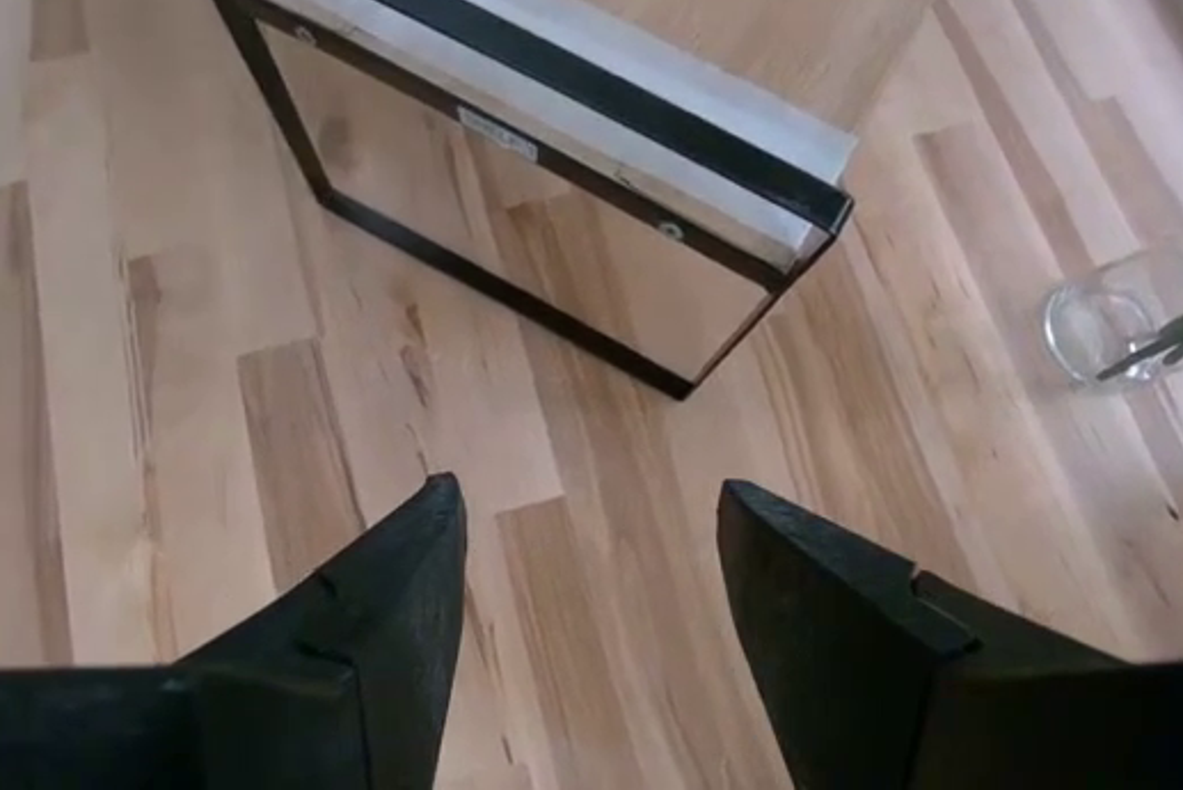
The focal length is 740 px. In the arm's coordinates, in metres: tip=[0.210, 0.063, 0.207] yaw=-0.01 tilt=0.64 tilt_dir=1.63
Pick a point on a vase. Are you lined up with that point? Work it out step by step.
Vase: pixel (1142, 319)
Where the gripper would land if lowered vertically: (581, 563)
Error right in the picture ≈ 0.266 m
Error up in the picture ≈ 0.114 m
Picture right, in the arm's axes = (cos(yaw), sin(yaw)) = (cos(-0.01), sin(-0.01)) = (1.000, -0.010)
Picture up, in the arm's axes = (-sin(yaw), cos(yaw)) = (0.010, 1.000)
Move = error right × picture right + error up × picture up = 0.266 × (1.000, -0.010) + 0.114 × (0.010, 1.000) = (0.267, 0.111) m
New position = tip + move = (0.210, 0.063) + (0.267, 0.111) = (0.477, 0.174) m
Distance to move = √(0.267² + 0.111²) = 0.289 m
Lined up (within 0.02 m)? 0.289 ≥ 0.02, so no
